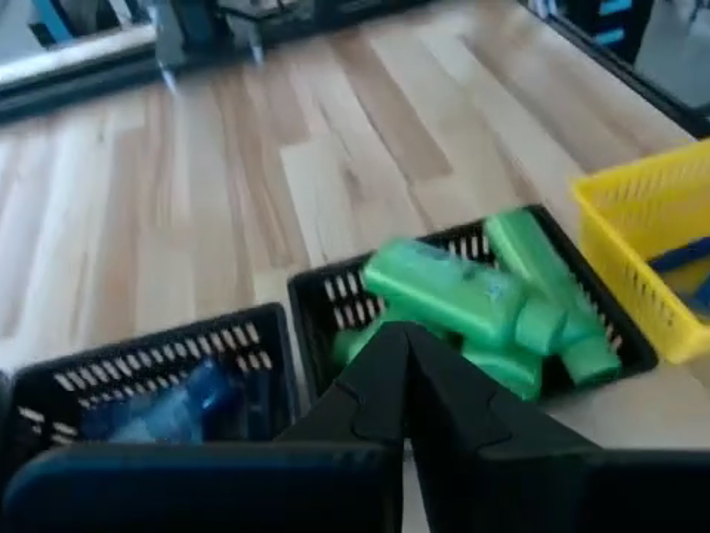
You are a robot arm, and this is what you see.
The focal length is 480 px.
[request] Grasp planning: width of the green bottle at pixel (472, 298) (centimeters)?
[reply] ~3.6 centimeters
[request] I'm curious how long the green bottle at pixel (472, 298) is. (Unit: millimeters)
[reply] ~99 millimeters
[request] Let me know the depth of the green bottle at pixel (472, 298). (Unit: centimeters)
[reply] ~22.3 centimeters
